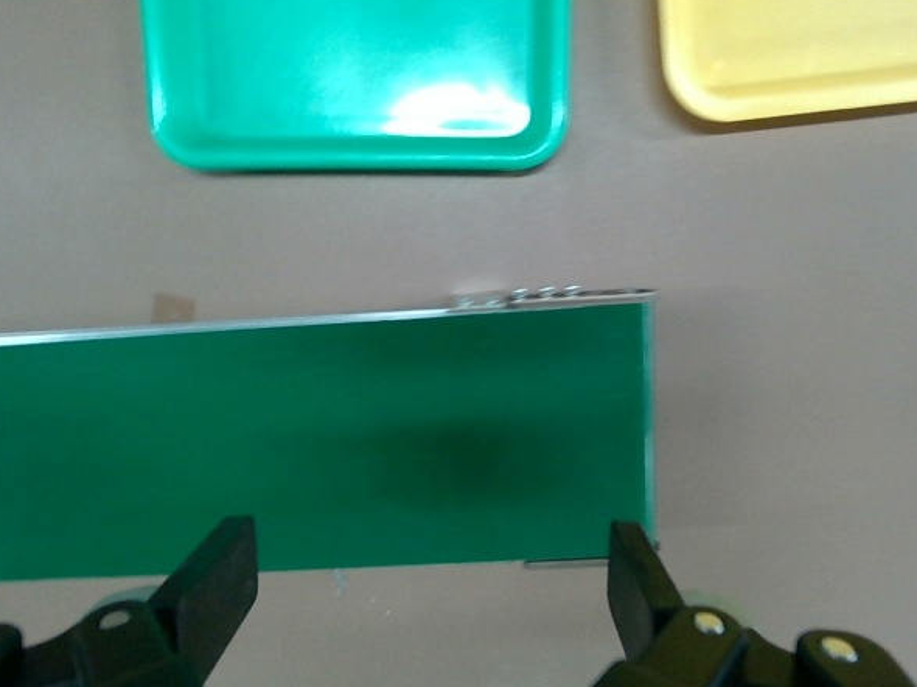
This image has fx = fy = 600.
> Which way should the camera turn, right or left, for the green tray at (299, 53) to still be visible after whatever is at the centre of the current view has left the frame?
left
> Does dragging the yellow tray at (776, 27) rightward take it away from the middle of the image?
yes
